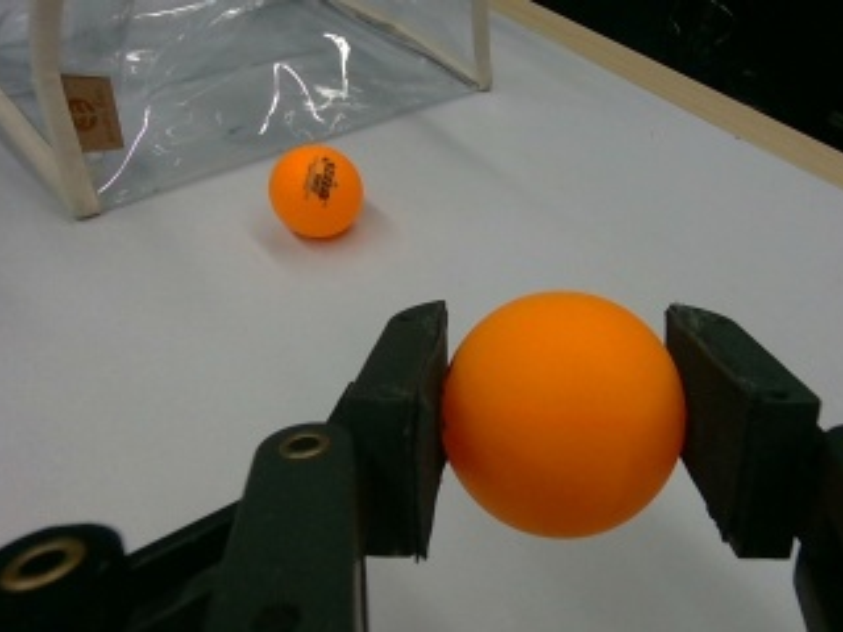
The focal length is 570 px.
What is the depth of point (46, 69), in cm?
22.8
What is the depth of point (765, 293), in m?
0.27
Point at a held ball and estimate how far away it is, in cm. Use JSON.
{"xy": [559, 412], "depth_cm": 7.6}
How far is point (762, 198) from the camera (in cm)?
32.8
